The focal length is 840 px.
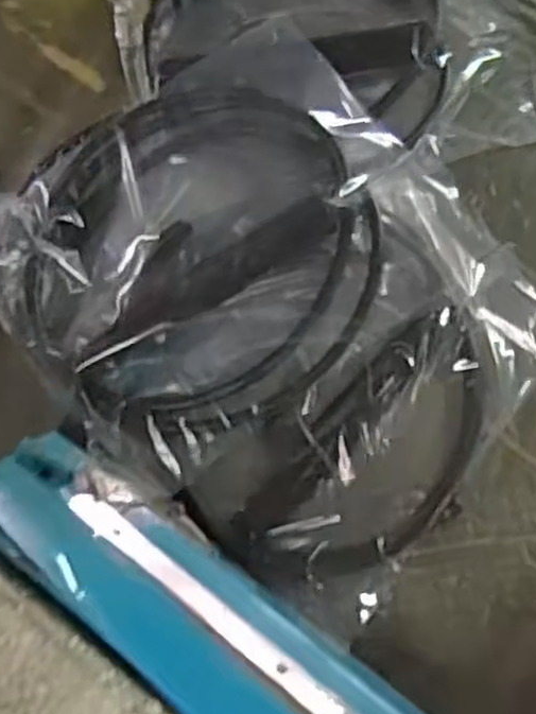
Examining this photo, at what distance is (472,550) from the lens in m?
0.54

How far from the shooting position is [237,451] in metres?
0.55

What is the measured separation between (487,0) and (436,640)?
485mm

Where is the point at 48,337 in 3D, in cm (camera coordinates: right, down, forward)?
(-14.0, -1.3, 57.6)

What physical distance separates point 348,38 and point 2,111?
27.1 centimetres

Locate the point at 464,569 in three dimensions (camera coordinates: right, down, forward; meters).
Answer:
(0.127, 0.136, 0.532)

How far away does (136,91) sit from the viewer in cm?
63.5

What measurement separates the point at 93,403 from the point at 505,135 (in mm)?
361

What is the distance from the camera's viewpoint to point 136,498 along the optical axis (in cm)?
51.8

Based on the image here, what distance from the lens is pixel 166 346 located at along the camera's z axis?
1.870 feet

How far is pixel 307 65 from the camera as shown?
2.048 feet

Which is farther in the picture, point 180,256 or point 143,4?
point 143,4

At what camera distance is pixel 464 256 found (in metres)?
0.57

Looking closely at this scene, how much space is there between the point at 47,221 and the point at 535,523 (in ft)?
1.25

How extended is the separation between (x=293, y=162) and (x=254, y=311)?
0.11 m

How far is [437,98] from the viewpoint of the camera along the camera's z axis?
626mm

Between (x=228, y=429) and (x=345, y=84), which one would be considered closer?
(x=228, y=429)

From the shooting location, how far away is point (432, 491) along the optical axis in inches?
21.57

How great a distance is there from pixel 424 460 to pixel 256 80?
0.31 meters

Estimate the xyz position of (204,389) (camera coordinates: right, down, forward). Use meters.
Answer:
(-0.039, 0.021, 0.561)
